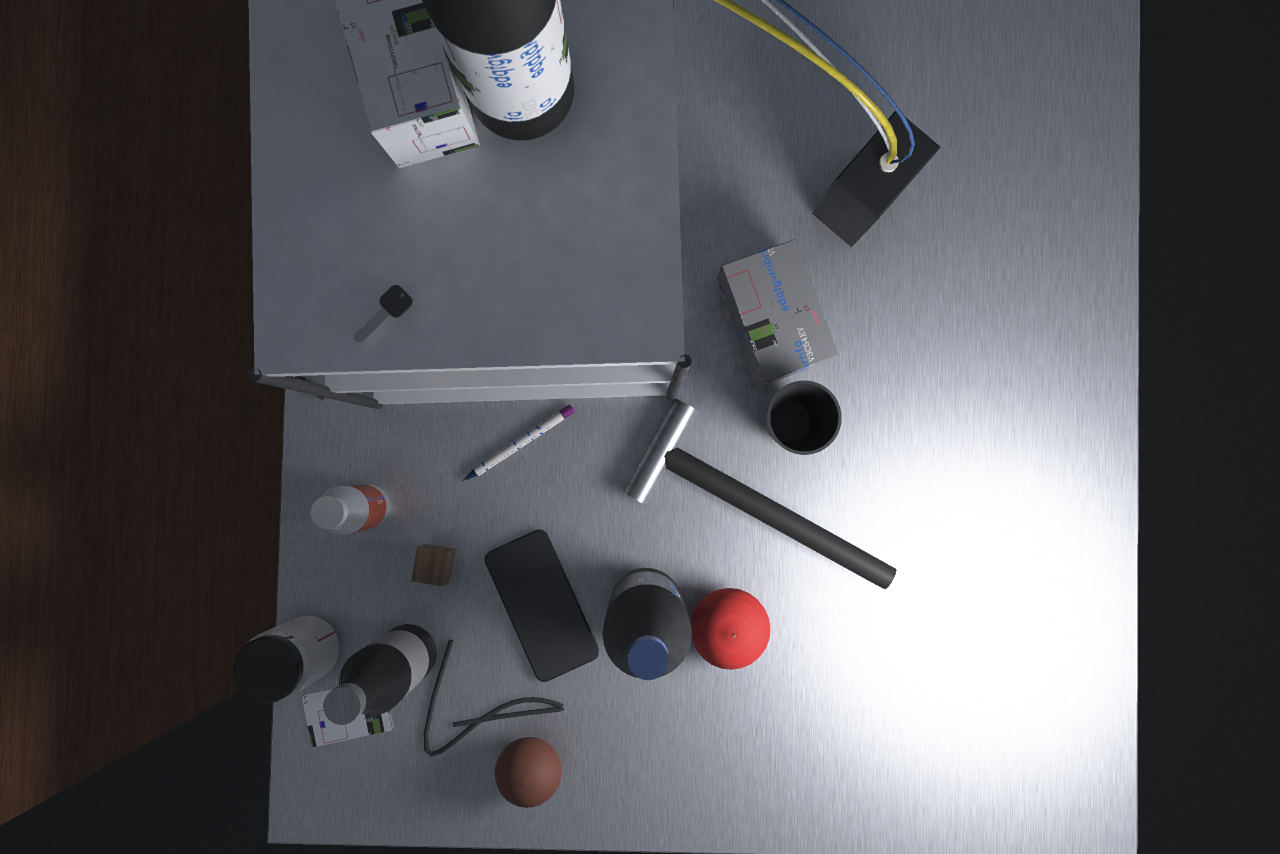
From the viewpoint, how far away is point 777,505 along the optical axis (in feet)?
3.37

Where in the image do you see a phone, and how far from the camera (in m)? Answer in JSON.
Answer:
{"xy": [541, 605], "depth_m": 1.036}

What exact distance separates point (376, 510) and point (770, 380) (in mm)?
408

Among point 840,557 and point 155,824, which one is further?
point 155,824

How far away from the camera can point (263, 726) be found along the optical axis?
6.266ft

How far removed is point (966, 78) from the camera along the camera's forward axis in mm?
1067

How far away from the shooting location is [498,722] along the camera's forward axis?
104.0 cm

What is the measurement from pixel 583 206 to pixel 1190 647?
1714mm

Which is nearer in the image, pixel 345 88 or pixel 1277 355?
pixel 345 88

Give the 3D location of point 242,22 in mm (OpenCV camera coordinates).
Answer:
(-668, -680, 1697)

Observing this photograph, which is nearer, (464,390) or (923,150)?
(923,150)

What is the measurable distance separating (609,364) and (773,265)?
12.90 inches

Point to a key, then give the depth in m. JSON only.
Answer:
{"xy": [387, 309], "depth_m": 0.714}

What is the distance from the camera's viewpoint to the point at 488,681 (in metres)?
1.04

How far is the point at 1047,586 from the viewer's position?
1045mm

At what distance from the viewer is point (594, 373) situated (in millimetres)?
876

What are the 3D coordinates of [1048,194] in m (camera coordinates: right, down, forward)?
(0.430, -0.244, 1.062)

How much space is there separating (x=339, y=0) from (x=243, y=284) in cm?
118.4

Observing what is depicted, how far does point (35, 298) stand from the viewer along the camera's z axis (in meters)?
1.14
